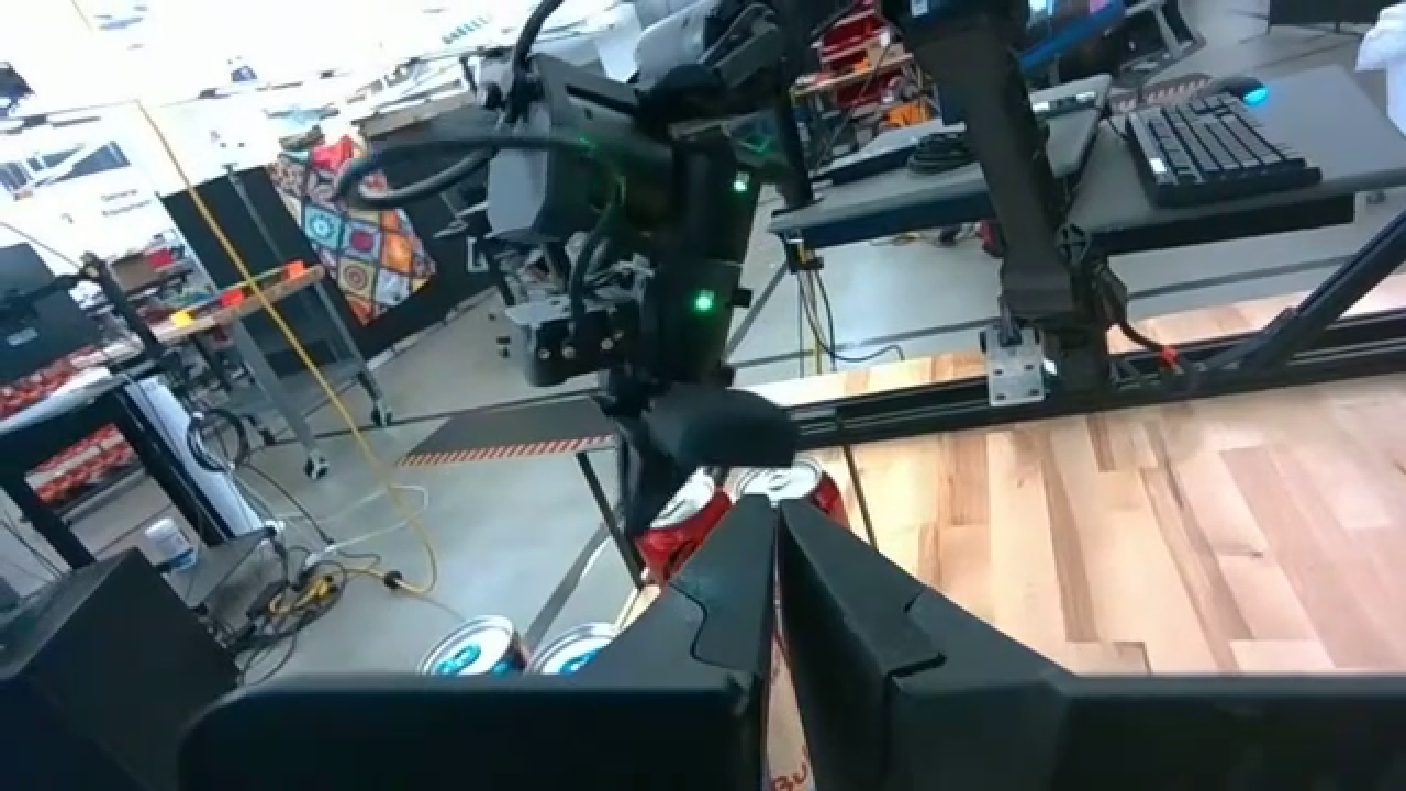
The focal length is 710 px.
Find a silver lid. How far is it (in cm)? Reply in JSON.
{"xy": [671, 517], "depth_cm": 42.7}
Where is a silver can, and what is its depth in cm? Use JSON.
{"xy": [574, 638], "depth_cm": 34.1}
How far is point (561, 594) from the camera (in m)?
2.206
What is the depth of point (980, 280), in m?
3.238
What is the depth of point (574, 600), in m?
2.162
